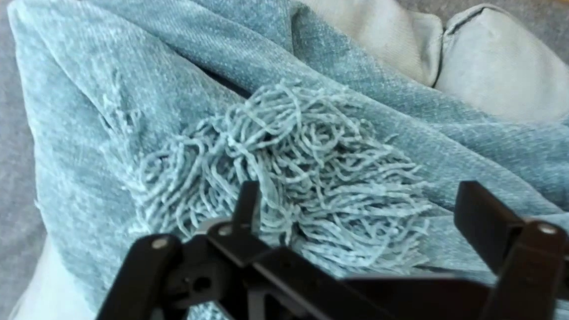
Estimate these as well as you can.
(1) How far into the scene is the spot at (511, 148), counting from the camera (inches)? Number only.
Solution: 11.1
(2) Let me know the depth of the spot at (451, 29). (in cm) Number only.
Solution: 36.0
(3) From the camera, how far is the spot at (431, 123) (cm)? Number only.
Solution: 30.2
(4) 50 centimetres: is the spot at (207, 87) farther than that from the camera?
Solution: No
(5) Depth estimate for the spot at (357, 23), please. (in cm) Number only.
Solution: 34.8
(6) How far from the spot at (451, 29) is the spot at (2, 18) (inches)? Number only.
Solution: 26.9
